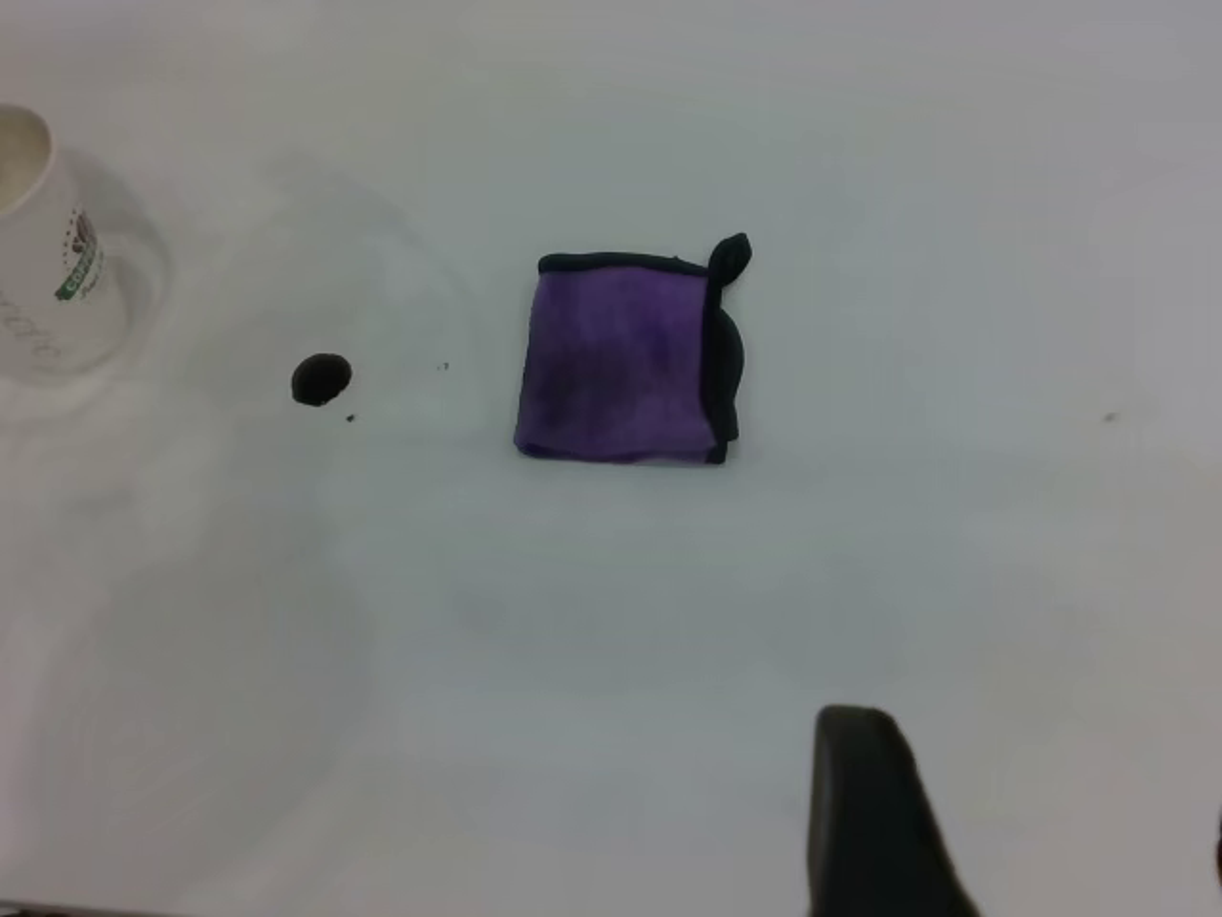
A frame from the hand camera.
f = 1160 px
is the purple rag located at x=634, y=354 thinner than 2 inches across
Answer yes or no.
No.
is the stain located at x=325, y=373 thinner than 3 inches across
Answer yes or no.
Yes.
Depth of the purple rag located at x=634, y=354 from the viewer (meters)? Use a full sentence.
The z-distance from the camera to the purple rag located at x=634, y=354 is 0.587 meters.
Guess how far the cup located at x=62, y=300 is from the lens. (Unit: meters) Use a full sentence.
The z-distance from the camera to the cup located at x=62, y=300 is 0.577 meters.
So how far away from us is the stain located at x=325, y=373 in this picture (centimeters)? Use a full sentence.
The stain located at x=325, y=373 is at a depth of 61.2 centimeters.
